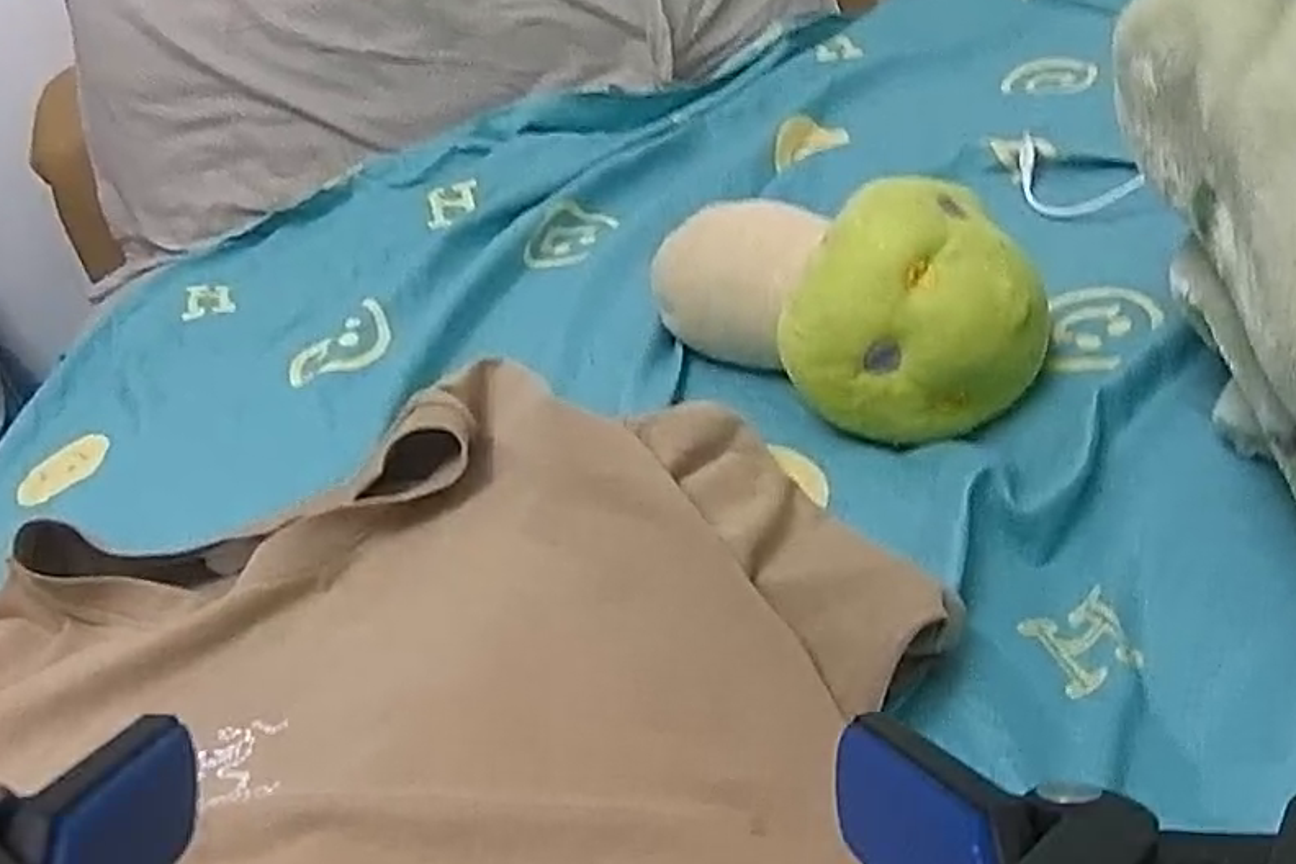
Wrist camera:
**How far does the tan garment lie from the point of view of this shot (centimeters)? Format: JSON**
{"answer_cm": 39.8}

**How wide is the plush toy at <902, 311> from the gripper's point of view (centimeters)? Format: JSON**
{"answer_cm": 9.6}

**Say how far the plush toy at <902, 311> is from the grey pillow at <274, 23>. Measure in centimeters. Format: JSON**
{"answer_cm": 69.6}

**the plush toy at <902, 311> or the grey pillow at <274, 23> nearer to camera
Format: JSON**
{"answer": "plush toy"}

